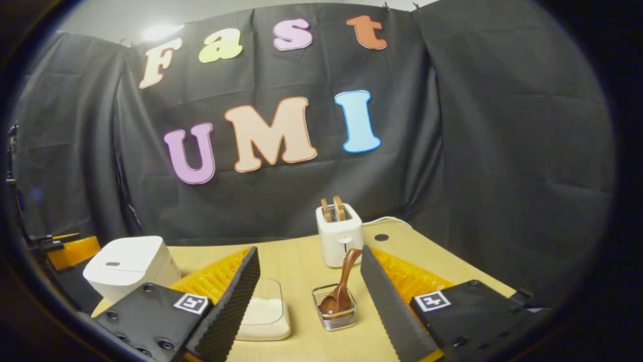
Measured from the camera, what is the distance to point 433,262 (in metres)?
0.520

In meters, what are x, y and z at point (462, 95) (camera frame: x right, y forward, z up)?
(0.662, 0.696, 0.427)

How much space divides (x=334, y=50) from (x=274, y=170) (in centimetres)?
71.9

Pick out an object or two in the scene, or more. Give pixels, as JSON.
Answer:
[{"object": "silvery wire chopstick holder", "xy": [335, 310]}]

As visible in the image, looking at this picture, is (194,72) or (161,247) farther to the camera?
(194,72)

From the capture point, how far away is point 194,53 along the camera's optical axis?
69.3cm

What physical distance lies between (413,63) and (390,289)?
111.4 cm

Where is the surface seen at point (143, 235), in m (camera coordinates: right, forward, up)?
(-0.898, 0.700, -0.340)

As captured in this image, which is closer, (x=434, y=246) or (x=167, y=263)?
(x=167, y=263)

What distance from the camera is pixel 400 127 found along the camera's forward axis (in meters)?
0.859

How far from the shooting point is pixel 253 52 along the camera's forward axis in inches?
29.31

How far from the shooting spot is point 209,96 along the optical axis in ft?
2.473

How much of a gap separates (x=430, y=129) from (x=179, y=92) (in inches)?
48.87

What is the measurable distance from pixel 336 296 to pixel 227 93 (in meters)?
0.931

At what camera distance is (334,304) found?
12.86 inches

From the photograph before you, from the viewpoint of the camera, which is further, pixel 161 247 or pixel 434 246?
pixel 434 246

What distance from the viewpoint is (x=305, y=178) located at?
88.3cm

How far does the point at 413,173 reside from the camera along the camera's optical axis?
89.0 centimetres
